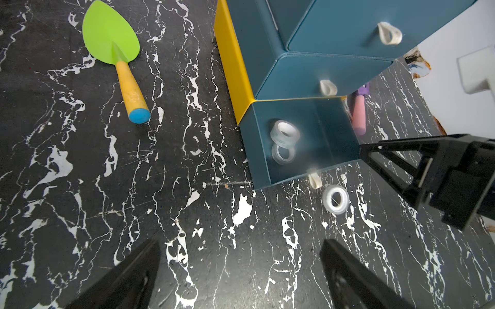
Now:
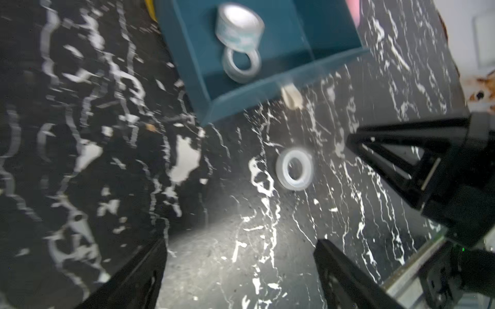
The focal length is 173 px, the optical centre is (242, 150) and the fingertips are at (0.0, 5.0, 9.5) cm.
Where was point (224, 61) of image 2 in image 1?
[273, 151]
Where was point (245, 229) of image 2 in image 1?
[275, 270]
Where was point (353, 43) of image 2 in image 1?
[357, 153]
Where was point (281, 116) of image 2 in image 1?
[306, 190]
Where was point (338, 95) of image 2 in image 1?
[350, 180]
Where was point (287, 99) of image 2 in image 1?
[312, 182]
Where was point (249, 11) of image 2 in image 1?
[292, 126]
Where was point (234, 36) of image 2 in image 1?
[282, 140]
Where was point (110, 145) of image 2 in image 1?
[204, 194]
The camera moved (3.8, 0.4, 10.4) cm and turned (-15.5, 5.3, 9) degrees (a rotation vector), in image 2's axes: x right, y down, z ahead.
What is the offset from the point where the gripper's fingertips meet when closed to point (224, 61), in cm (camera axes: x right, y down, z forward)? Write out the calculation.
Match in image 1: (273, 151)
Lens distortion: small, but non-square pixels can throw off triangulation
Estimated depth ≈ 18.1 cm
Right of the camera ≈ -1.8 cm
Down from the camera ≈ -8.8 cm
From the fingertips = (right, down, depth) - fingertips = (-1.8, -8.8, 18.1) - (0.0, 5.0, 9.5) = (-1.8, -13.8, 8.6) cm
Between the fingers? no
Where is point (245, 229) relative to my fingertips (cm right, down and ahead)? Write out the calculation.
Match in image 1: (275, 270)
Lens distortion: small, but non-square pixels can throw off triangulation
Estimated depth ≈ 17.5 cm
Right of the camera ≈ 0.3 cm
Down from the camera ≈ 7.5 cm
From the fingertips = (right, down, depth) - fingertips = (0.3, 7.5, 17.5) - (0.0, 5.0, 9.5) = (0.3, 2.5, 8.0) cm
Between the fingers? no
